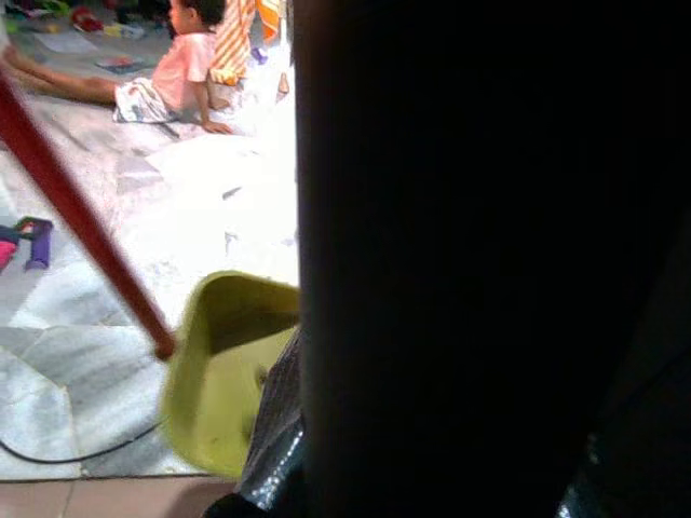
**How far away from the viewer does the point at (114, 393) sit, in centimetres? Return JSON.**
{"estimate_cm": 87.1}

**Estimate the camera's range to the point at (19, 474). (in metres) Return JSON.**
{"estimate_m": 0.745}

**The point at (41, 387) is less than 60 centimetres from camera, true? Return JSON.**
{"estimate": false}

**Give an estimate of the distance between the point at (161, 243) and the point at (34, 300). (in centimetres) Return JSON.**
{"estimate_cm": 32.1}

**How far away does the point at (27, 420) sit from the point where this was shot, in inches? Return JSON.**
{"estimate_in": 31.8}

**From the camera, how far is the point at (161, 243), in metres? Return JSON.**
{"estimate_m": 1.203}

